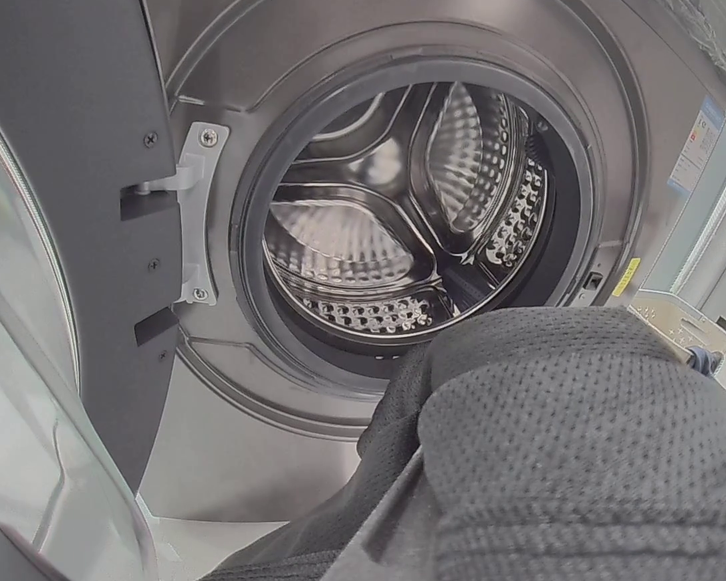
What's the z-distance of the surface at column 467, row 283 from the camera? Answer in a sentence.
Along the camera's viewing axis, the surface at column 467, row 283 is 546 millimetres out.
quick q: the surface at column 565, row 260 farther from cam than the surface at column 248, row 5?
yes
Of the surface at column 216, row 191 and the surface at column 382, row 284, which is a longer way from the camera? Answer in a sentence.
For the surface at column 216, row 191 versus the surface at column 382, row 284, the deeper object is the surface at column 382, row 284.
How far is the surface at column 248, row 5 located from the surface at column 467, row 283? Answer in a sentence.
The segment joining the surface at column 248, row 5 and the surface at column 467, row 283 has a length of 478 millimetres.
